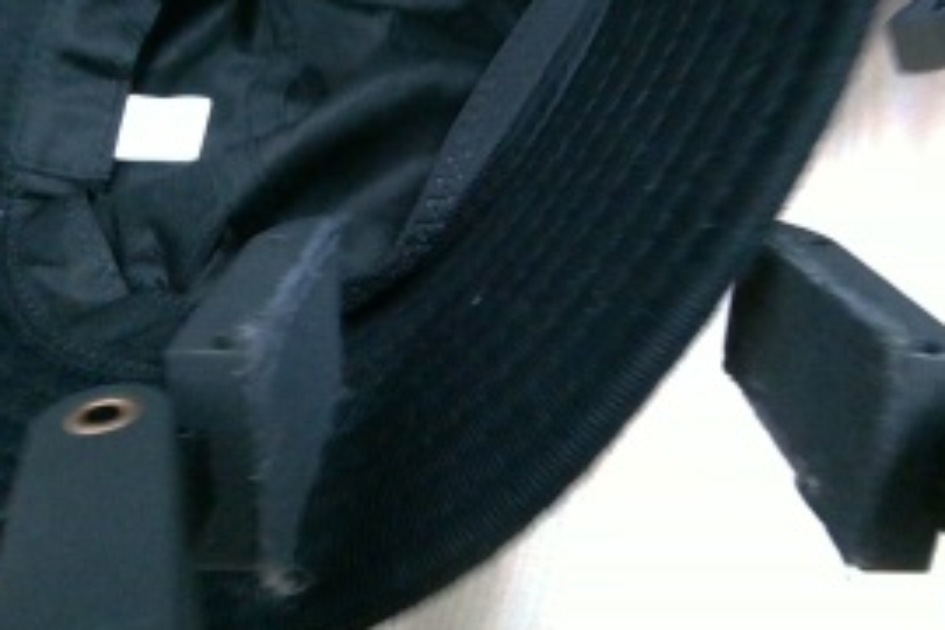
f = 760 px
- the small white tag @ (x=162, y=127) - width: 1.1 in.
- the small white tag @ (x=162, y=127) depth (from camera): 9.9 in.
